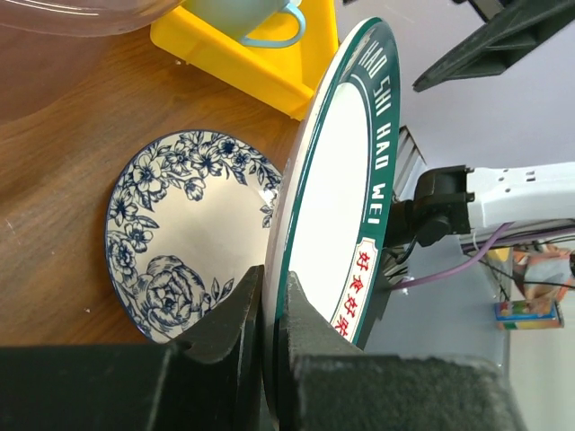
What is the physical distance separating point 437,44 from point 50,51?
58.9 centimetres

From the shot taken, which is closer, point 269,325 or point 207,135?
point 269,325

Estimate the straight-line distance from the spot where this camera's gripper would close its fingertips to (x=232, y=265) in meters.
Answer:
0.191

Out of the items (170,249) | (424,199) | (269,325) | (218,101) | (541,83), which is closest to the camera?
(269,325)

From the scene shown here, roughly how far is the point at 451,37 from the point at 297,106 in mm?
361

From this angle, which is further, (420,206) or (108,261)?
(420,206)

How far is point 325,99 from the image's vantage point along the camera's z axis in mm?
111

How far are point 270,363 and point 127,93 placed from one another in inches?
11.61

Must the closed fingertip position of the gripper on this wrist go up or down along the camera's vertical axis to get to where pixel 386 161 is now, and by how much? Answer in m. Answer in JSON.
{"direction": "up", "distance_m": 0.065}

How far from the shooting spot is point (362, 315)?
25.2cm

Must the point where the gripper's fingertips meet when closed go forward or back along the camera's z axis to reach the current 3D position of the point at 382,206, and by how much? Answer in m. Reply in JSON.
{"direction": "forward", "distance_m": 0.111}

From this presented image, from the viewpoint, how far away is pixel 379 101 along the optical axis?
0.213 metres

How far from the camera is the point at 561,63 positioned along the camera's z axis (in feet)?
1.810

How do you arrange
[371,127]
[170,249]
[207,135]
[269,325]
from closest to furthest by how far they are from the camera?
[269,325]
[371,127]
[170,249]
[207,135]

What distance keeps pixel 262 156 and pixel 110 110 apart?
0.148 meters

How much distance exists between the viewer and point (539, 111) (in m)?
0.605

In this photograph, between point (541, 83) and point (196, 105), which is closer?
point (196, 105)

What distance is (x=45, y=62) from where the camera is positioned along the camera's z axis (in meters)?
0.266

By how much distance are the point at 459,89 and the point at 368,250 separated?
0.525m

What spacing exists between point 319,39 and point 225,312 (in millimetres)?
491

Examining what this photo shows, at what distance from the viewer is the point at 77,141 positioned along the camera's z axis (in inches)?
10.59

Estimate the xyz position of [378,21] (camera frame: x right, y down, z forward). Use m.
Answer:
(0.036, -0.083, 0.146)

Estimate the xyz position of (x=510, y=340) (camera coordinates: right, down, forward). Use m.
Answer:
(0.544, 0.306, 0.867)

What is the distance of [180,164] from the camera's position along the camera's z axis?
31.5cm

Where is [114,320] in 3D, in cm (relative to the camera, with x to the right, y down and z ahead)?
(-13.2, 7.5, 25.6)

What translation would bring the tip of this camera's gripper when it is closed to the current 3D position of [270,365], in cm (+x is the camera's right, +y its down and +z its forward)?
(0.2, 1.7, -5.0)

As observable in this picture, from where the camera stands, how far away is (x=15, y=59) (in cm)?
25.3
